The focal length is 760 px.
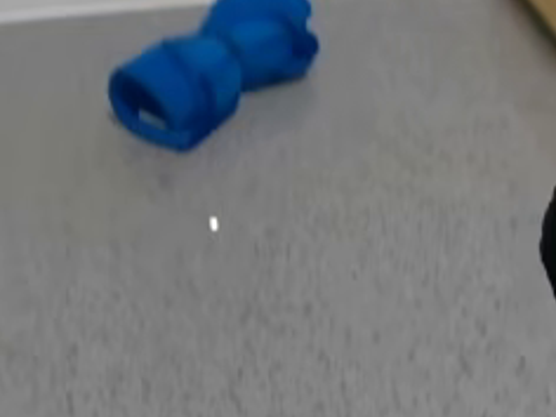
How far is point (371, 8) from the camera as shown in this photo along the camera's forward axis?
0.663 meters

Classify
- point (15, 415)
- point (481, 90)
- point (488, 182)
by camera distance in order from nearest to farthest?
point (15, 415) → point (488, 182) → point (481, 90)

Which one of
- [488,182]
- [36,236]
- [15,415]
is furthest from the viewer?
[488,182]

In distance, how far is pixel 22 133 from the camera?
52.5 centimetres

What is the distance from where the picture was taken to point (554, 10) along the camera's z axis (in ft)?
1.921

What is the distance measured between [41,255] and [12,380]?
91mm

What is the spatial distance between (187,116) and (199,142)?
21 millimetres

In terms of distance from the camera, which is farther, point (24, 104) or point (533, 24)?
point (533, 24)

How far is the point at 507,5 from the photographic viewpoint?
654 millimetres

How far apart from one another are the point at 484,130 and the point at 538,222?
9.4 centimetres

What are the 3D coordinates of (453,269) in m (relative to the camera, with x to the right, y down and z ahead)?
(0.090, 0.032, 0.405)

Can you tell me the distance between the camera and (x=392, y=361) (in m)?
0.356

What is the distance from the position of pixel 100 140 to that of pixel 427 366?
27.7 cm

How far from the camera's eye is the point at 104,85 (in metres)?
0.575

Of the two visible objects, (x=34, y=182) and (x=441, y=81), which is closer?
(x=34, y=182)

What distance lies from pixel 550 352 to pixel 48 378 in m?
0.234

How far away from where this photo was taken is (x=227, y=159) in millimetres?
491

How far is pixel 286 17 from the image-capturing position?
556 millimetres

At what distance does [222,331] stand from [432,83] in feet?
0.892

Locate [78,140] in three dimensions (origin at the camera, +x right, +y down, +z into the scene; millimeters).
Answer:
(-138, -47, 517)

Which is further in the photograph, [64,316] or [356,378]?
[64,316]

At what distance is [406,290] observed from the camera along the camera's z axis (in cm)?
39.2

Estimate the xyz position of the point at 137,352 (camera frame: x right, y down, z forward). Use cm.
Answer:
(-6.8, 7.0, 36.2)
